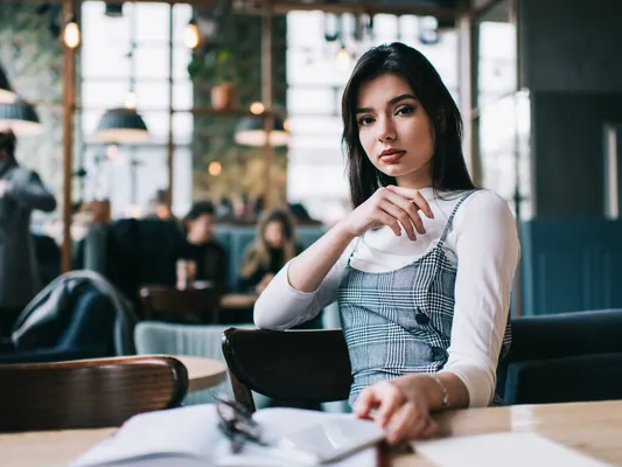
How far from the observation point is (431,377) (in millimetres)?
1007

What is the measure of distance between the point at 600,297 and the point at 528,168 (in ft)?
4.45

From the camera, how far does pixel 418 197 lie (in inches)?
46.1

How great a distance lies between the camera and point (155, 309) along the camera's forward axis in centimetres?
410

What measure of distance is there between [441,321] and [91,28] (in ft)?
31.8

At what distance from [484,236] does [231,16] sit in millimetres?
9745

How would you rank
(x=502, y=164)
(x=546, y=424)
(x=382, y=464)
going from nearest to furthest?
(x=382, y=464)
(x=546, y=424)
(x=502, y=164)

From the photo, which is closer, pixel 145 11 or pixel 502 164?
pixel 502 164

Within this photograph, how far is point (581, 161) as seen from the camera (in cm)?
609

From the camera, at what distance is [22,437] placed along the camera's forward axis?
877mm

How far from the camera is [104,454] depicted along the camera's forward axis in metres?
0.70

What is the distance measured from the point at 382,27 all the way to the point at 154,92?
3152 mm

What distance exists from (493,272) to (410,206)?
19 cm

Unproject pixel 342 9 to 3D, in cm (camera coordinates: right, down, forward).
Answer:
(36, -254, 813)

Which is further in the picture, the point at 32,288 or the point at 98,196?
the point at 98,196

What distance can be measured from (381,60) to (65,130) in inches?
256

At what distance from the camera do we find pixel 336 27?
332 inches

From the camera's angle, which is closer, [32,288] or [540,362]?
[540,362]

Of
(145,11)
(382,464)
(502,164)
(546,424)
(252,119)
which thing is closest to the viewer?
(382,464)

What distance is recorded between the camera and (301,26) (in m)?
10.3

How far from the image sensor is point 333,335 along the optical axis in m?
1.50

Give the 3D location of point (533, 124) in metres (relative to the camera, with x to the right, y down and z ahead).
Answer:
(1.90, -0.93, 6.10)

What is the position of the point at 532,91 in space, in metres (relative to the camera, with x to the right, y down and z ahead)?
(1.89, -1.21, 6.10)
